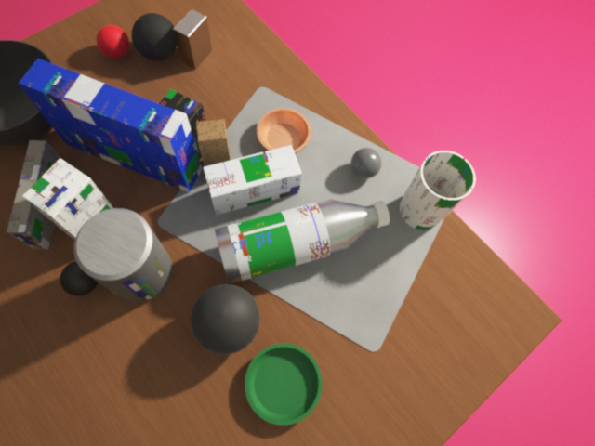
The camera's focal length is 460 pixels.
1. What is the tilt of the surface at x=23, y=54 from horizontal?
80 deg
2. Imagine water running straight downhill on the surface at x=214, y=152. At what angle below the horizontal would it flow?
90 deg
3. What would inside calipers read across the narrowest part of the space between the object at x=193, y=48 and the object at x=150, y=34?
0.005 metres
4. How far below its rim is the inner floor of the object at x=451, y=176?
0.089 metres
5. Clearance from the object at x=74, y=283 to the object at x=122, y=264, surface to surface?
0.006 metres
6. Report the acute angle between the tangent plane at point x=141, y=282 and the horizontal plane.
90 deg
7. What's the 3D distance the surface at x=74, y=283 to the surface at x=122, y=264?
0.103 metres
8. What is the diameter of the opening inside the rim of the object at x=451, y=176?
0.057 metres
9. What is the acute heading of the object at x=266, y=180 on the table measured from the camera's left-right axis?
18 deg
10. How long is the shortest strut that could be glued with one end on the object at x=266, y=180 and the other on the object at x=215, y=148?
0.011 metres
